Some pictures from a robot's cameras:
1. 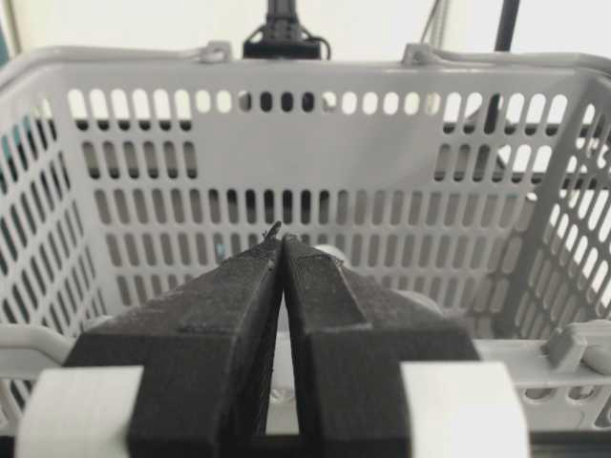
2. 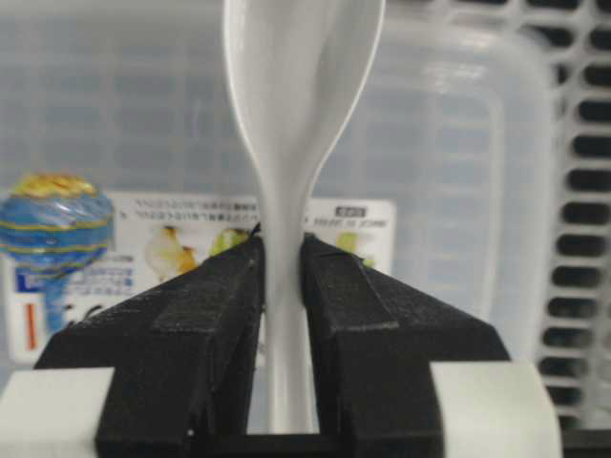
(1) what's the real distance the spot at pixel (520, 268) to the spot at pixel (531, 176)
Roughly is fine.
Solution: 3 cm
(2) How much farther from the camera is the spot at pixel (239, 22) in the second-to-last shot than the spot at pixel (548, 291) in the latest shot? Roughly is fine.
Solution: 68 cm
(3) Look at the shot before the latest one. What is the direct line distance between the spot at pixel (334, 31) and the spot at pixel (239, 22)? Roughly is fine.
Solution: 15 cm
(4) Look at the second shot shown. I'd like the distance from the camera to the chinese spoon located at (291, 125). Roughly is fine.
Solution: 16 cm
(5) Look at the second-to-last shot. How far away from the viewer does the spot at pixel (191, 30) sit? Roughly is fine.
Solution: 96 cm
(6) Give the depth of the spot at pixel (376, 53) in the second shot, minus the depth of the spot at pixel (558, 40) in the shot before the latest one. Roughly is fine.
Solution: -84 cm
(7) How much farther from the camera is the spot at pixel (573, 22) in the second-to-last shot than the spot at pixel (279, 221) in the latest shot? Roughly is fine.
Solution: 84 cm
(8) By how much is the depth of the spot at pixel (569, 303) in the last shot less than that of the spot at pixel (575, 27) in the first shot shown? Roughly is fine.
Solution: 73 cm
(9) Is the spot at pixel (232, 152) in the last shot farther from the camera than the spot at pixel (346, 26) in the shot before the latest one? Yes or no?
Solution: no
